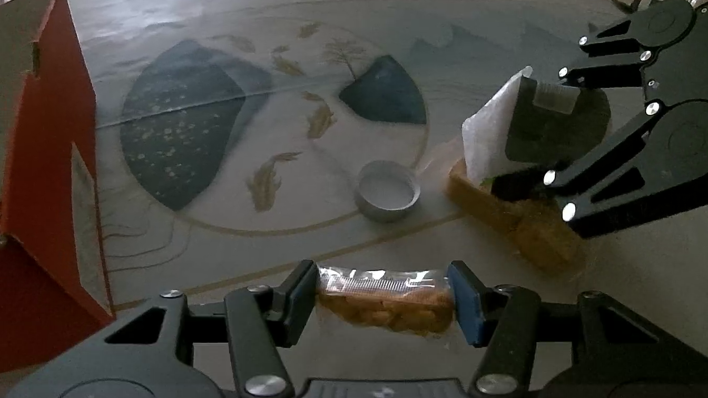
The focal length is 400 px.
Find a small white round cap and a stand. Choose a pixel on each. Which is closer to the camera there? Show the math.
Small white round cap: pixel (389, 189), depth: about 25.3 cm
Stand: pixel (637, 0), depth: about 67.2 cm
Comparison: 25.3 < 67.2
Answer: small white round cap
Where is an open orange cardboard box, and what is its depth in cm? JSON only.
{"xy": [43, 151], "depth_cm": 12.9}
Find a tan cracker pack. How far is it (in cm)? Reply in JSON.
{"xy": [522, 229], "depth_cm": 23.5}
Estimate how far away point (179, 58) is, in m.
0.30
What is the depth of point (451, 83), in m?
0.34
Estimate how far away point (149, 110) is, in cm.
25.9
